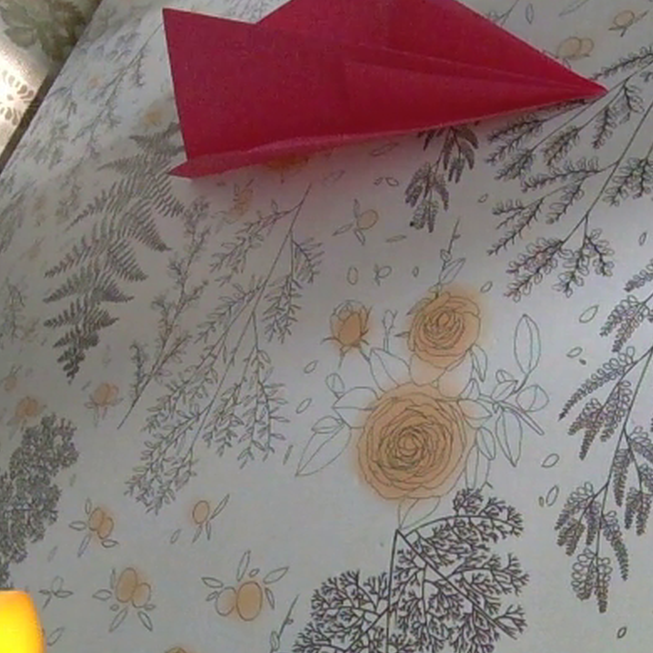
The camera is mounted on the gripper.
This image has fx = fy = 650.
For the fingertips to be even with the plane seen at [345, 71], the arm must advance 22.5 cm.
